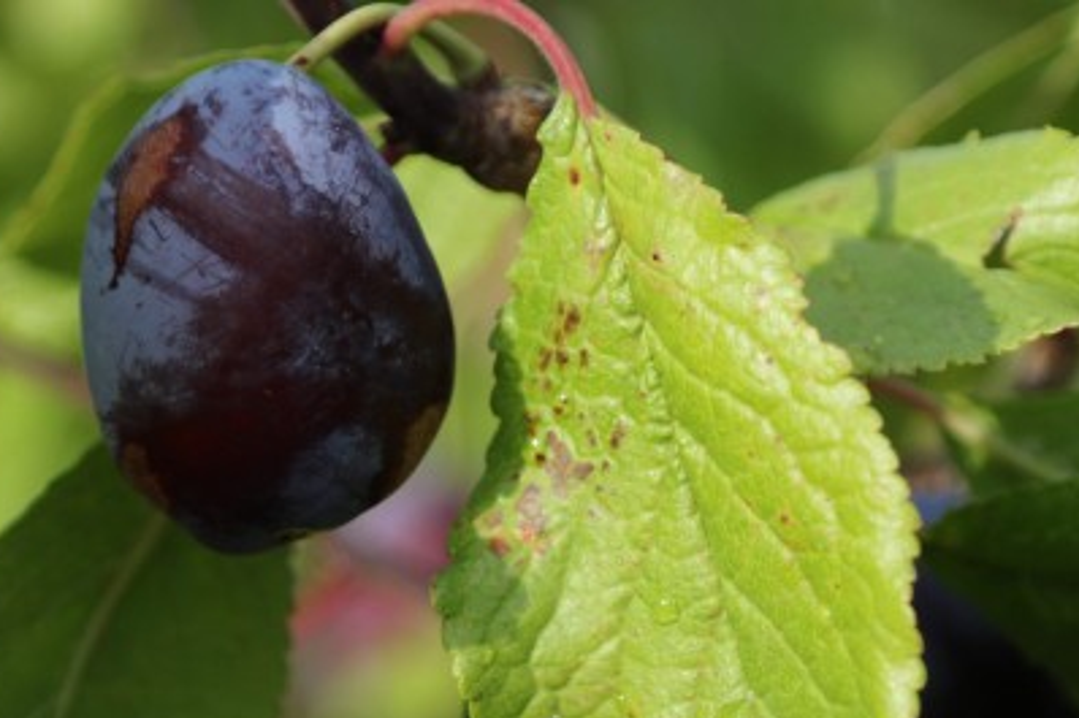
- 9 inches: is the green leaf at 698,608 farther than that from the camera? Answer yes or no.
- yes
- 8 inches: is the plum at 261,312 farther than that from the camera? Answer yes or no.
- yes
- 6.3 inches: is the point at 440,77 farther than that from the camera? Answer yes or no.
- yes
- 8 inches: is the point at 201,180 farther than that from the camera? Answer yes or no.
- yes
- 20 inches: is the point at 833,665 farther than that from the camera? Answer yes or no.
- no
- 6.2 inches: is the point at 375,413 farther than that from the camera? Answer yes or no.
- yes
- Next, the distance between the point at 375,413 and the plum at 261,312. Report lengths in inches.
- approx. 0.5 inches
